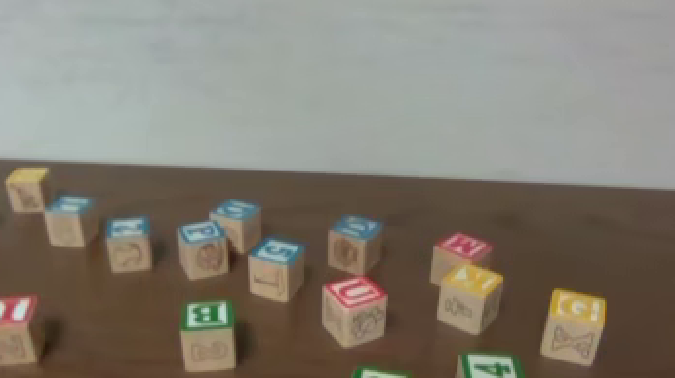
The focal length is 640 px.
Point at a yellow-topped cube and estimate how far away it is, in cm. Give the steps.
Location: (578, 310)
Edge pixels: (566, 361), (582, 295)
Apparent size = sqrt((582 - 566)^2 + (361 - 295)^2) = 68 px
Actual size: about 4.1 cm
Distance from the camera = focal length * actual size / apparent size = 640 * 4.1 / 68 = 38.6 cm
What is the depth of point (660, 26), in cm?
52.7
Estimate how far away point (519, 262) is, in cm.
47.7
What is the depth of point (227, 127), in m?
0.62
